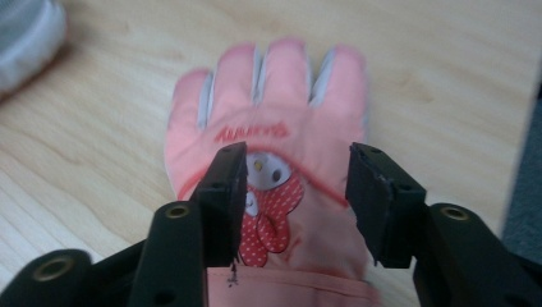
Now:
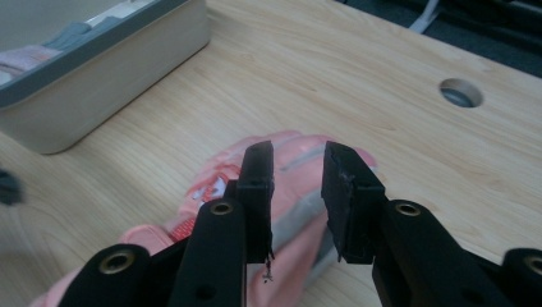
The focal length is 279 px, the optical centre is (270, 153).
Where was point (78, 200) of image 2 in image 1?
out of view
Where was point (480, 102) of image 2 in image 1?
out of view
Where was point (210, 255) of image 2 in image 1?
on the gripper
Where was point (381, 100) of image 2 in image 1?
out of view
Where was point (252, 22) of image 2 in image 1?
out of view
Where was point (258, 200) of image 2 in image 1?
on the gripper
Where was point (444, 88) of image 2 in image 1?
out of view
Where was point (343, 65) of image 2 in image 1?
out of view
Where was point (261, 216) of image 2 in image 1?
on the gripper
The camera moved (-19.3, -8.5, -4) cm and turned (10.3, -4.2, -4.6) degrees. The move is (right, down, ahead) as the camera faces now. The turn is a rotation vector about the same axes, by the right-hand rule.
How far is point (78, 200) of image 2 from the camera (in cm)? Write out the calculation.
Same point in image 1: out of view, so can't triangulate
Depth by eye ≈ 24.9 cm
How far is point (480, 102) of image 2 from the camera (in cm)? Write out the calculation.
Same point in image 1: out of view, so can't triangulate
Depth by eye ≈ 32.3 cm
